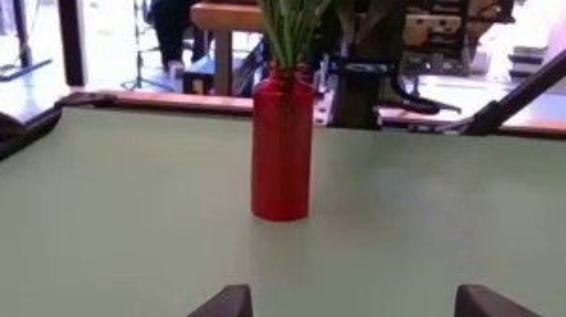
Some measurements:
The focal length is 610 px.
**Question:** Can you tell if the surface at column 100, row 206 is more than 12 inches away from the camera? Answer in JSON.
**Answer:** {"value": true}

**Question:** At what distance from the camera does the surface at column 480, row 119 appear? Use inches. No need to be exact. Answer in JSON.
**Answer:** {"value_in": 29}

**Question:** Quick one: the surface at column 438, row 14 nearer the lens than the surface at column 399, row 89? Answer in JSON.
**Answer:** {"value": true}

**Question:** Which one is deeper in the image, the surface at column 68, row 316 or the surface at column 99, row 48? Answer in JSON.
**Answer:** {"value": "surface at column 99, row 48"}

